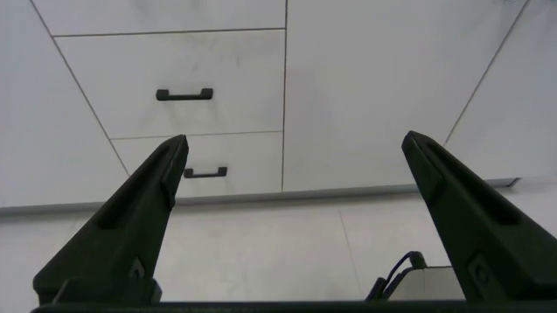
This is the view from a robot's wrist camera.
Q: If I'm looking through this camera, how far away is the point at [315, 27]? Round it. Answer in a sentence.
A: In camera coordinates, the point at [315, 27] has a depth of 47 cm.
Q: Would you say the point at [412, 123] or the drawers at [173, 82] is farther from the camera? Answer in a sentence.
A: From the camera's viewpoint, the farther of the point at [412, 123] and the drawers at [173, 82] is the point at [412, 123].
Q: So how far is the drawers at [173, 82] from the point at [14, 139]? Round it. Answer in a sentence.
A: The segment joining the drawers at [173, 82] and the point at [14, 139] has a length of 35 cm.
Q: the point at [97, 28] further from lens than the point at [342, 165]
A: No.
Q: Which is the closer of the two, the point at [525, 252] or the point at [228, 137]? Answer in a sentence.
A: Measured from the camera, the closer of the point at [525, 252] and the point at [228, 137] is the point at [525, 252].
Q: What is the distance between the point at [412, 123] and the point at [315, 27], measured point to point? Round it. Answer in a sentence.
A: Measured in 3D, the distance from the point at [412, 123] to the point at [315, 27] is 32 cm.
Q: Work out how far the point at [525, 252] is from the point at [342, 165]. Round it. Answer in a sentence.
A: Measured point to point, the point at [525, 252] and the point at [342, 165] are 65 cm apart.
